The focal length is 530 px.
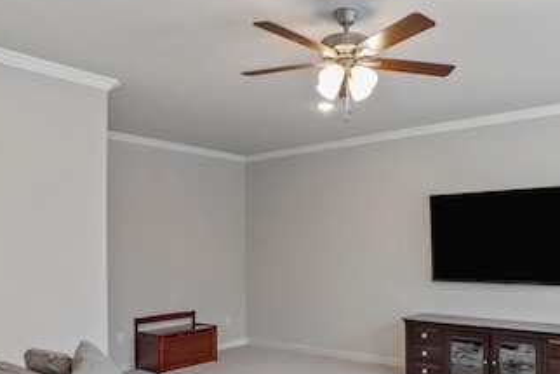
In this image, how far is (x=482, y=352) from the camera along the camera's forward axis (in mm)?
4388

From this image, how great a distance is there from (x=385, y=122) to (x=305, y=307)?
98.8 inches

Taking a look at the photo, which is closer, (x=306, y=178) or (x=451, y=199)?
(x=451, y=199)

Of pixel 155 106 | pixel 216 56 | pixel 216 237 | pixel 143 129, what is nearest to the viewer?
pixel 216 56

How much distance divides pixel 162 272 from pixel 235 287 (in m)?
1.15

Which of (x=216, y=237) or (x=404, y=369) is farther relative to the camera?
(x=216, y=237)

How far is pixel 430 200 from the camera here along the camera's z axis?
17.5 ft

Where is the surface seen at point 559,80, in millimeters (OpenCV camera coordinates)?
(2123, -801, 3872)

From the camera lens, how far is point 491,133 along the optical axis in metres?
4.97

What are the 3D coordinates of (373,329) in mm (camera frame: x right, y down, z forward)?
(1058, 1614, 5740)

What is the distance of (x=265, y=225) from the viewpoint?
6.96 meters

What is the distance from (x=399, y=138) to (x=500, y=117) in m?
1.13

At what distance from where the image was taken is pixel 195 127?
18.3 feet

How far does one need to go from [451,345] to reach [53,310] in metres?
3.29

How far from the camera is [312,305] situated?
6.33 m

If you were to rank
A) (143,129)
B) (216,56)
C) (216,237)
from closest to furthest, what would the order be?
(216,56) → (143,129) → (216,237)

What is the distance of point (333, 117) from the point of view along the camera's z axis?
5.12 meters

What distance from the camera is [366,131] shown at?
571cm

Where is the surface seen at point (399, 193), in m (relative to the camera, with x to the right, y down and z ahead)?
(1.31, 0.08, 5.64)

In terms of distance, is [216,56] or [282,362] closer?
[216,56]

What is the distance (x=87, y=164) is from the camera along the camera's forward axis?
400 centimetres

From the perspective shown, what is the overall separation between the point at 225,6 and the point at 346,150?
11.5 feet

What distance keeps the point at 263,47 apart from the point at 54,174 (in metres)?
1.69
